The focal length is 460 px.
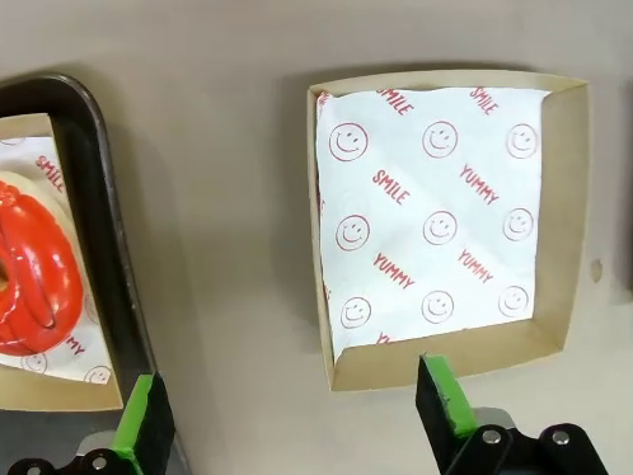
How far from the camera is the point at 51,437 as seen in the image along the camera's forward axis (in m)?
0.248

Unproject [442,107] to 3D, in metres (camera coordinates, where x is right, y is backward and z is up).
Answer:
(0.058, -0.199, 0.059)

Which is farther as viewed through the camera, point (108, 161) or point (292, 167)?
point (292, 167)

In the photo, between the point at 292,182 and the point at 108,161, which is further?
the point at 292,182

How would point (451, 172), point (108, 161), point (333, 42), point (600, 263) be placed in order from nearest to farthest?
point (108, 161) → point (333, 42) → point (451, 172) → point (600, 263)

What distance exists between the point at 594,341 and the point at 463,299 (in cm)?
11.3

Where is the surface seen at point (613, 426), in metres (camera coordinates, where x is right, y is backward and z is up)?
(0.240, -0.296, -0.154)

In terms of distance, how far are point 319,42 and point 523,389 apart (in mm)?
240

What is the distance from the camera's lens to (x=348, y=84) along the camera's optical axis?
0.562 ft

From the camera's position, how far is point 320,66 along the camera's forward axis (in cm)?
19.6

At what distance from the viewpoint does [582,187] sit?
19.5 centimetres

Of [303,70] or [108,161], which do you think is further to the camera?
[303,70]

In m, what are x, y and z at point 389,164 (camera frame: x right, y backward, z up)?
(0.034, -0.209, 0.034)

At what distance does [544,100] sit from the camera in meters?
0.205

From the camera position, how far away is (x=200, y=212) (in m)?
0.212

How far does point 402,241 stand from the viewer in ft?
0.737

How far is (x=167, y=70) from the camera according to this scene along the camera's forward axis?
19.0cm

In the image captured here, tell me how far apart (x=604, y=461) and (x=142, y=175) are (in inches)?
16.39

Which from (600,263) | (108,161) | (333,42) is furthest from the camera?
(600,263)

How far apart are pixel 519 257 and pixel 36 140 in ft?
0.803

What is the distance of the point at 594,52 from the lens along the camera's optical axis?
20.1 centimetres

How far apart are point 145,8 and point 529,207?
21.3 cm

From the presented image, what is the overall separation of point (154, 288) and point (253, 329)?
0.181 ft
